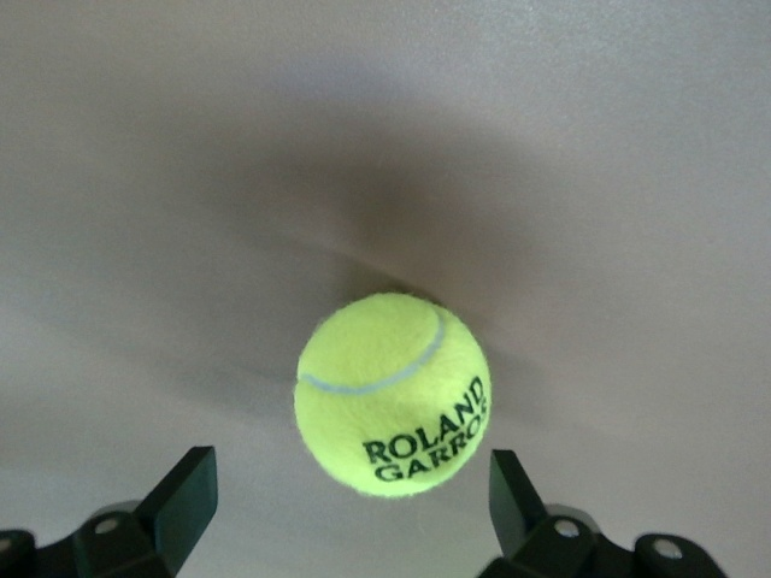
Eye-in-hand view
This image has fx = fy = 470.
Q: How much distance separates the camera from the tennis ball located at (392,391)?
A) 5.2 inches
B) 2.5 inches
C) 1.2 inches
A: A
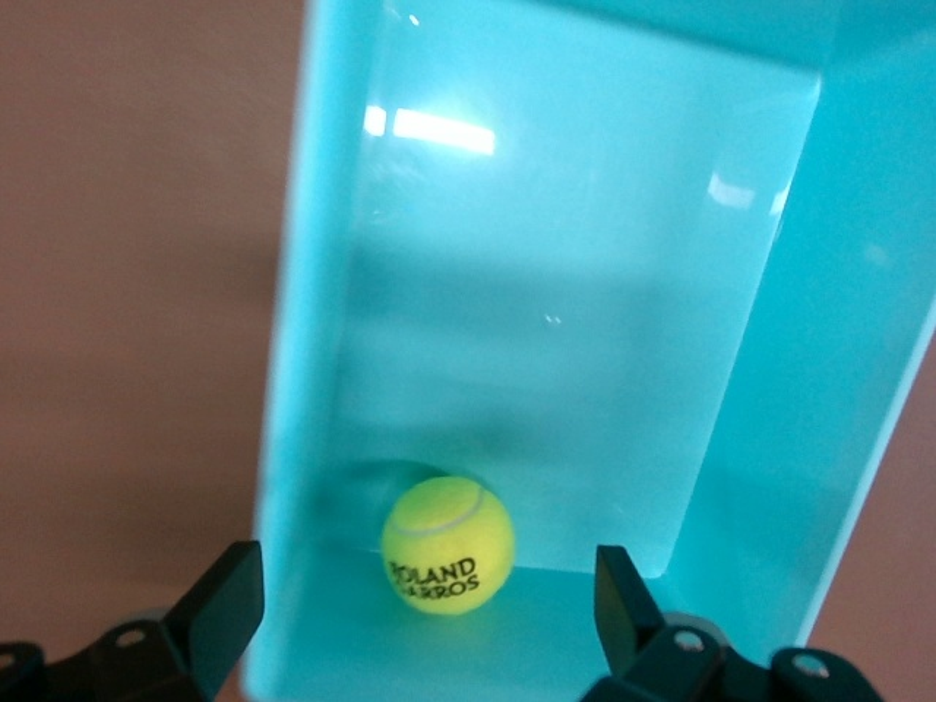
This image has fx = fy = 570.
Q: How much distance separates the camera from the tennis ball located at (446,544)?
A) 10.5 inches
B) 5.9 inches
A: A
